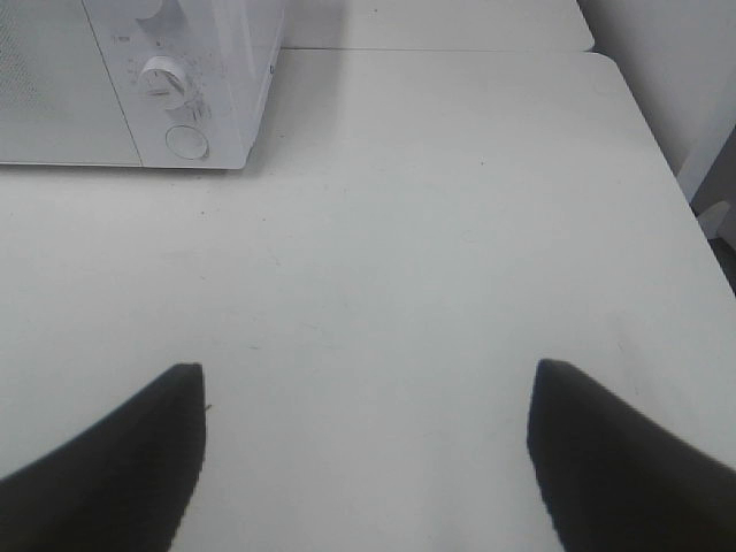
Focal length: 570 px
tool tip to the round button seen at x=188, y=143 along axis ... 40.6 cm
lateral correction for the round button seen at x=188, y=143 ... Left
